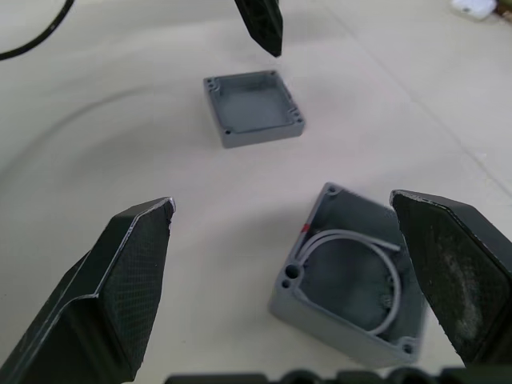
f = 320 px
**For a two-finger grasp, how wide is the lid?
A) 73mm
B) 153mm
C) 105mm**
A) 73mm

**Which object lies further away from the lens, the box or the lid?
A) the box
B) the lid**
B) the lid

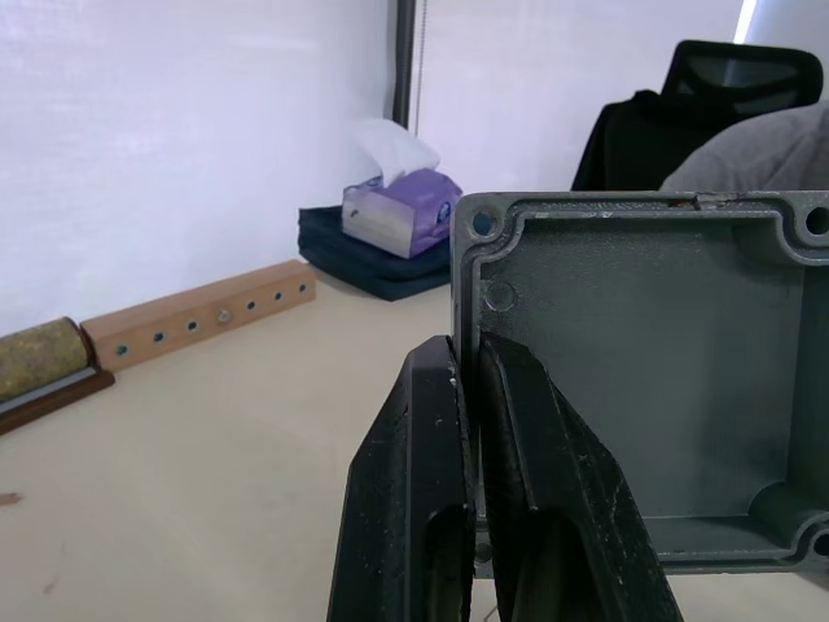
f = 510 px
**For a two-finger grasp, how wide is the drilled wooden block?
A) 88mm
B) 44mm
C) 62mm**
B) 44mm

